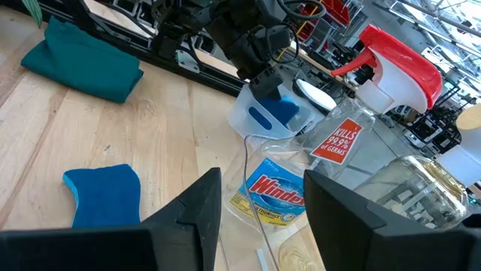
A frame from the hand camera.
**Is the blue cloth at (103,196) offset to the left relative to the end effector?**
yes

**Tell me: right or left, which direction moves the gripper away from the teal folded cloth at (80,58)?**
right

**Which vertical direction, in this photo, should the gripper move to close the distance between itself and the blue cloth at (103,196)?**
down

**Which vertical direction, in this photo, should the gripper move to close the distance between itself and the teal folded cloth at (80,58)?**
up

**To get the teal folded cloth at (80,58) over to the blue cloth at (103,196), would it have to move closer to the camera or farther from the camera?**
closer

